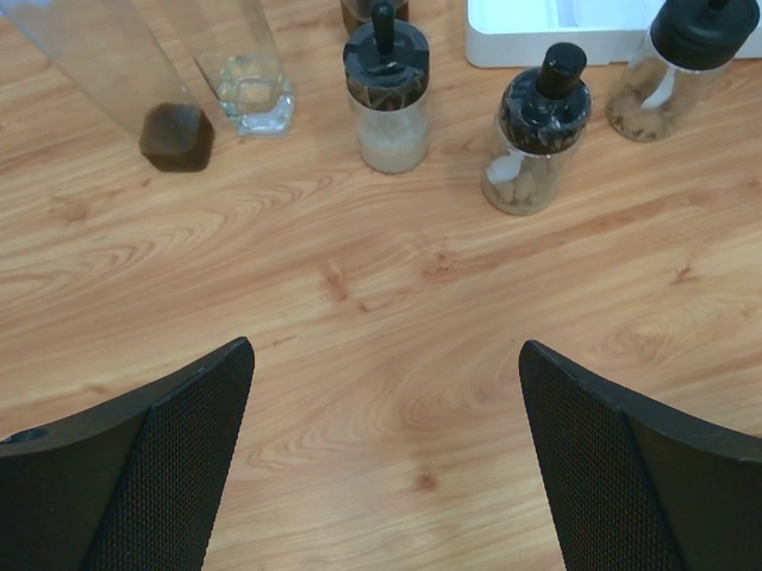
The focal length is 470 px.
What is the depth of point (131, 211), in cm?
42.3
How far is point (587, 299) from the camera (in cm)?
37.2
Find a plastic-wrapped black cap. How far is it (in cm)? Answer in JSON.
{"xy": [387, 54], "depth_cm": 31.8}
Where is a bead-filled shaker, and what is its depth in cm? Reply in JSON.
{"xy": [543, 113], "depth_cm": 29.6}
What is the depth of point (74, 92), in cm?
47.0
